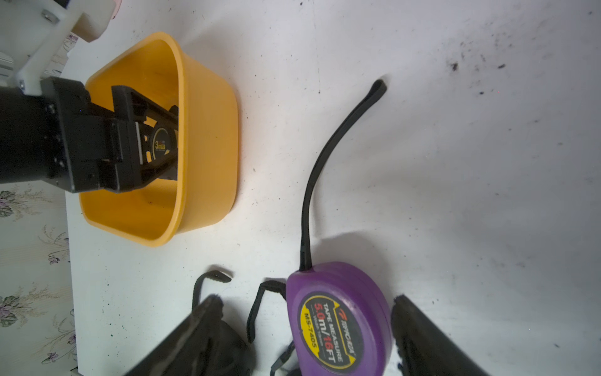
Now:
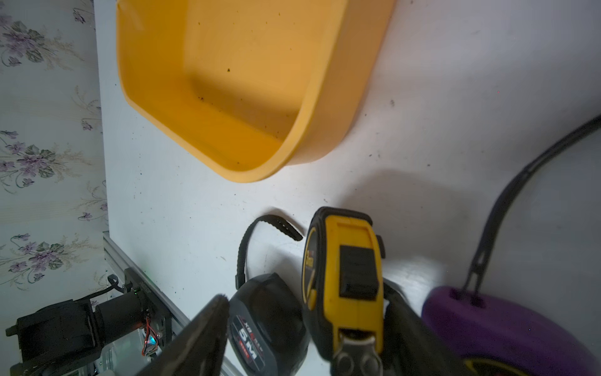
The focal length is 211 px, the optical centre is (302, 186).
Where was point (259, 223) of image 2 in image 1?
[204, 281]
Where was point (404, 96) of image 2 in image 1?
[257, 165]
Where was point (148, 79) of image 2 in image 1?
[105, 200]
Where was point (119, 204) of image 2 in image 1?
[88, 326]
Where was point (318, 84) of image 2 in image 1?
[181, 178]
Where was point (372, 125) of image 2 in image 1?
[248, 186]
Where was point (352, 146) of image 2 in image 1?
[242, 201]
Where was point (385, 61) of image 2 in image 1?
[244, 149]
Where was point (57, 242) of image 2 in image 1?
out of view
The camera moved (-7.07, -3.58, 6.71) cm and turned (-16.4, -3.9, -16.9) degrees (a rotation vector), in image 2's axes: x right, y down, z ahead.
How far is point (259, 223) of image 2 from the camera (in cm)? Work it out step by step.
Match in image 1: (204, 281)
Lens distortion: small, but non-square pixels can throw off triangulation
Estimated depth ≈ 19.8 cm
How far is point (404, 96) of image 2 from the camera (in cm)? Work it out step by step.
Match in image 1: (257, 165)
Lens distortion: small
Without the rotation = (257, 165) rotated by (16.4, 3.9, 16.9) degrees = (287, 91)
Parallax in x = 287 - 404 = -117 px
Pixels from centre = 287 - 302 = -15 px
Depth = (focal length * move right - pixels from centre * move ahead) / parallax = (211 * (-7.07) - (-15) * 6.71) / (-117) = (-1491.77 - (-100.65)) / (-117) = -1391.12 / (-117) = 11.9 cm
